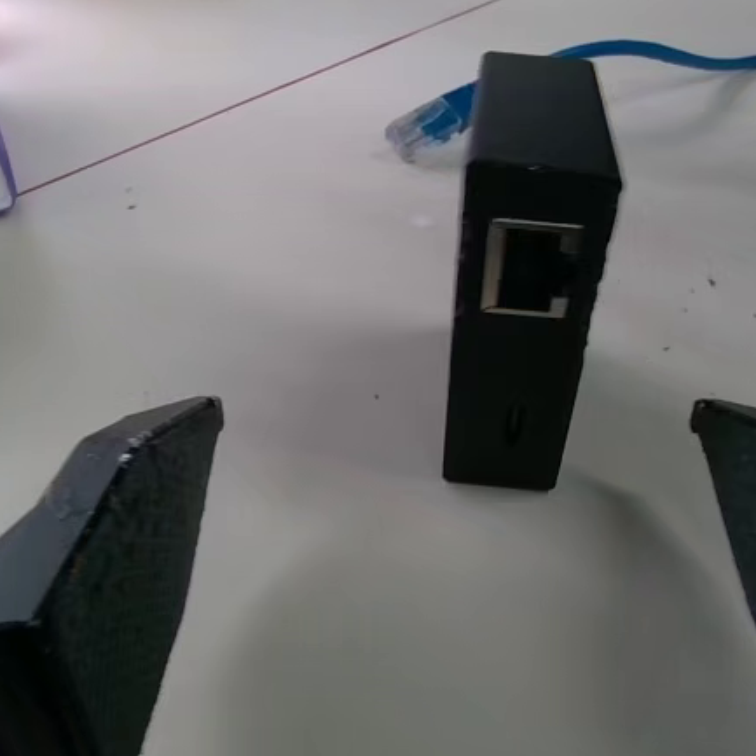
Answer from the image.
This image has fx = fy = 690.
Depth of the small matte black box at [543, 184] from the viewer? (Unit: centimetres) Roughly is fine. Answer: 8 cm.
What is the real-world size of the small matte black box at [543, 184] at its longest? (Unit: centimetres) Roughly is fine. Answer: 7 cm.
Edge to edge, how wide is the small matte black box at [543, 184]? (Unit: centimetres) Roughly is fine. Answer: 2 cm.
